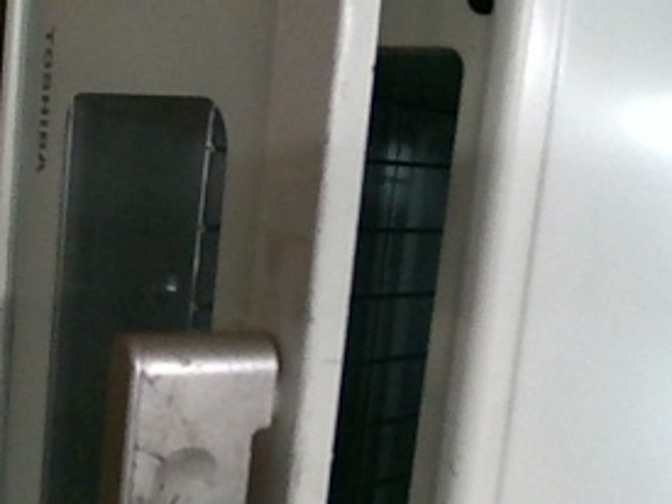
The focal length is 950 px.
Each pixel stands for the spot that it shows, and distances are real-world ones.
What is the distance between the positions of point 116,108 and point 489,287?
0.12 meters

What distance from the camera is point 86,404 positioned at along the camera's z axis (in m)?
0.27

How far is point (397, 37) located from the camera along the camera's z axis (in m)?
0.18

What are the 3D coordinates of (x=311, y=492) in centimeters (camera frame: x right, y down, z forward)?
(-0.4, 4.2, 16.3)

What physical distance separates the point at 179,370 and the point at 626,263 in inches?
4.17

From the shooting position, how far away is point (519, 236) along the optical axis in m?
0.17

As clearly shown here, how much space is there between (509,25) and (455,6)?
0.01 m

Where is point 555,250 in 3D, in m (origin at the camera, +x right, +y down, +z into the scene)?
(0.042, 0.000, 0.183)

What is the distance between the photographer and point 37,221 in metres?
0.28

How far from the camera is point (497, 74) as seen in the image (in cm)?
16.7

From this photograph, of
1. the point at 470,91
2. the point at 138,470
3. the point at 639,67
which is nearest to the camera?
the point at 138,470

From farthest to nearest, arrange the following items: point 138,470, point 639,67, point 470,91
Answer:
point 639,67 > point 470,91 > point 138,470

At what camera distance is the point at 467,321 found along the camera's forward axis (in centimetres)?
17.2

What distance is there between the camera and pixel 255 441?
6.50 inches

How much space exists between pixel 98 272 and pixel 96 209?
1.8 cm

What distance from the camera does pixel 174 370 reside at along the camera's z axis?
14.7cm

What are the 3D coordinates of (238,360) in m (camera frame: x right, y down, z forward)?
(-0.016, 0.018, 0.156)

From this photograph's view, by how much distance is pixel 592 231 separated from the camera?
0.633ft

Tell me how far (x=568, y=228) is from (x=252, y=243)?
61 millimetres

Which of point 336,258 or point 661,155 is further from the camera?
point 661,155

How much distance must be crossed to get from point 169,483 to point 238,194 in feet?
0.20

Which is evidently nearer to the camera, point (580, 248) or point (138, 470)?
point (138, 470)
